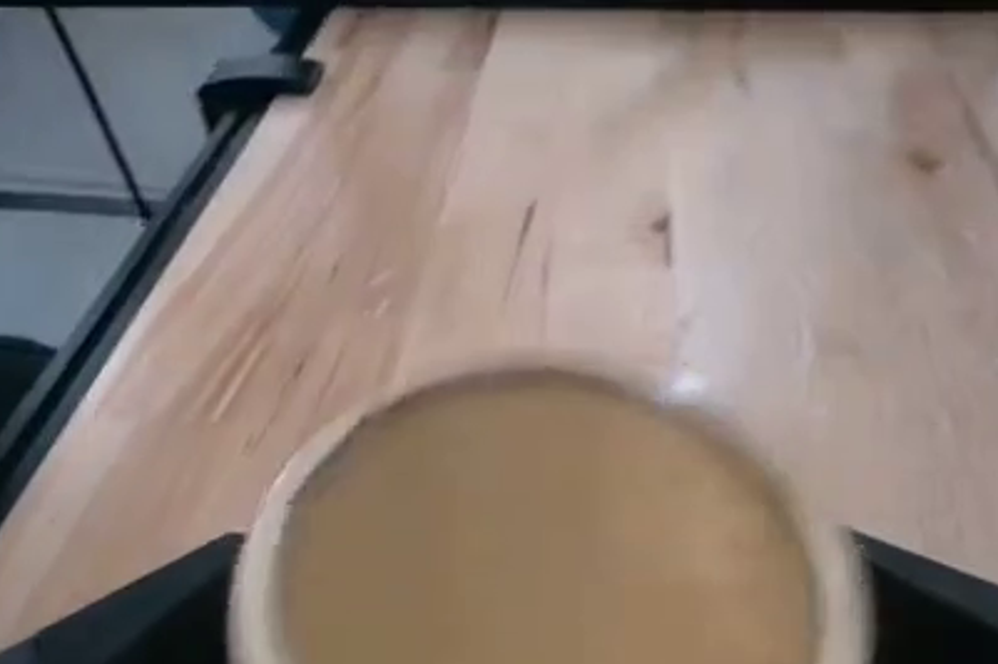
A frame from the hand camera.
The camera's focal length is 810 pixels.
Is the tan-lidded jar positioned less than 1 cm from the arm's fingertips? no
